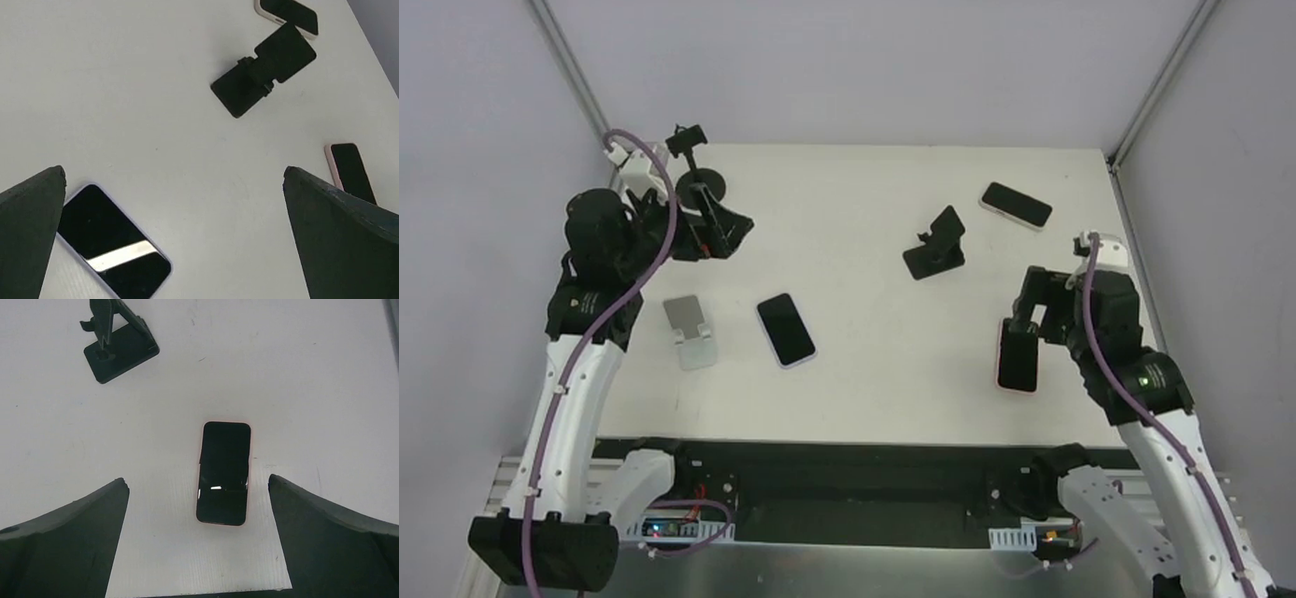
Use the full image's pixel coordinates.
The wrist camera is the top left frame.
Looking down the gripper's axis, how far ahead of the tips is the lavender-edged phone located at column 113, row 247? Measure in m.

0.084 m

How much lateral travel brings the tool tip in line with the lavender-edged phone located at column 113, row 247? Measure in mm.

73 mm to the left

